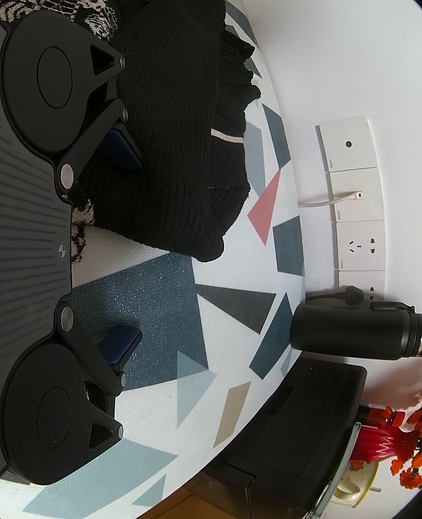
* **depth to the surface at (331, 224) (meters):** 0.373
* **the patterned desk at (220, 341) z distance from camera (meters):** 0.226
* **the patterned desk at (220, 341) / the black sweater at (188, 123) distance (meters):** 0.194
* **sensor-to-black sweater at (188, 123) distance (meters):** 0.142
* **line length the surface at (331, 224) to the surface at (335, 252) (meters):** 0.049
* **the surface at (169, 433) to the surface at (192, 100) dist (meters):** 0.274
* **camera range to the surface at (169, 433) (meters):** 0.172
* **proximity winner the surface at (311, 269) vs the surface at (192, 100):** surface at (192, 100)
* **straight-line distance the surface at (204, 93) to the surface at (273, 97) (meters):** 0.284
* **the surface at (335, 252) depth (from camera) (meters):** 0.377
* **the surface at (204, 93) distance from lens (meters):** 0.154
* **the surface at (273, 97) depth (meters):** 0.355
